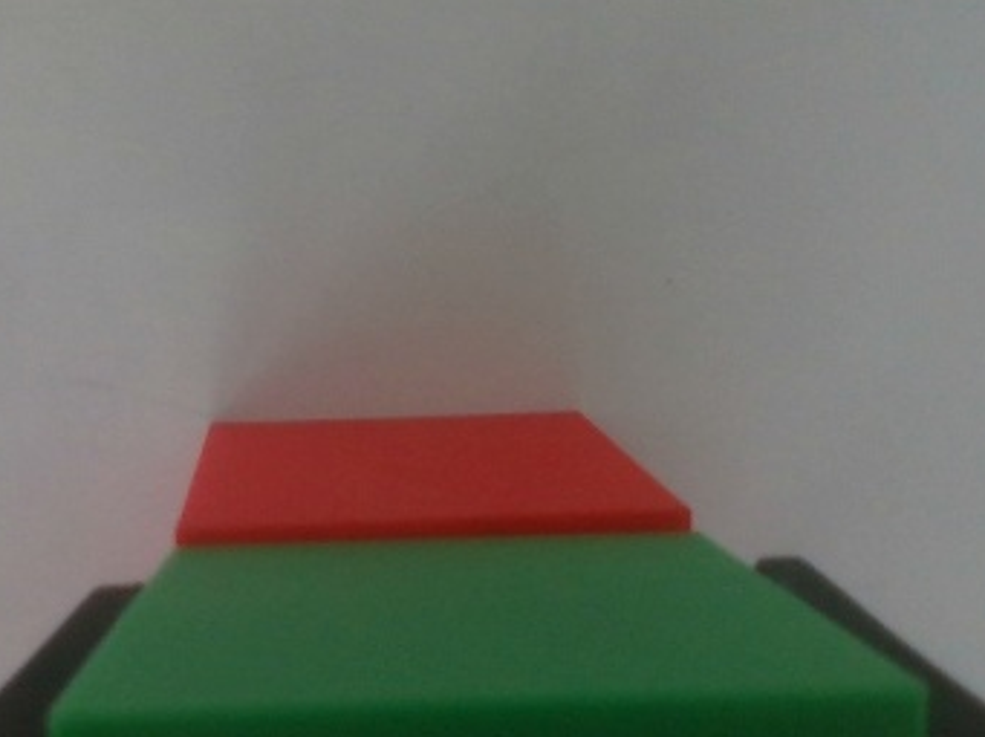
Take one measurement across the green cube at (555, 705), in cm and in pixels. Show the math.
Physical size ≈ 5.7 cm
Opposite edges: (59, 705), (925, 705)
Apparent size = 925 - 59 = 866 px
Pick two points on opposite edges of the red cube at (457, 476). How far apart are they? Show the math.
Physical size ≈ 5.6 cm
Opposite edges: (193, 484), (646, 471)
Apparent size = √((646 - 193)² + (484 - 471)²) = 453 px
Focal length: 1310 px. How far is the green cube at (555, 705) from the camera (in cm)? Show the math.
Depth = focal length · physical size / apparent size = 1310 · 5.7 / 866 = 8.6 cm
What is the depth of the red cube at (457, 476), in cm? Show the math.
Depth = focal length · physical size / apparent size = 1310 · 5.6 / 453 = 16.2 cm
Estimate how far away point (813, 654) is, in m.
0.095
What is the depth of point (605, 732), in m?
0.088
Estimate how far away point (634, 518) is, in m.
0.151
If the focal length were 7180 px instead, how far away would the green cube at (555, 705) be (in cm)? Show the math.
Depth = focal length · physical size / apparent size = 7180 · 5.7 / 866 = 47.3 cm
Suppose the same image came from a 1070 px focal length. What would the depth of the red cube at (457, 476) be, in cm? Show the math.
Depth = focal length · physical size / apparent size = 1070 · 5.6 / 453 = 13.2 cm
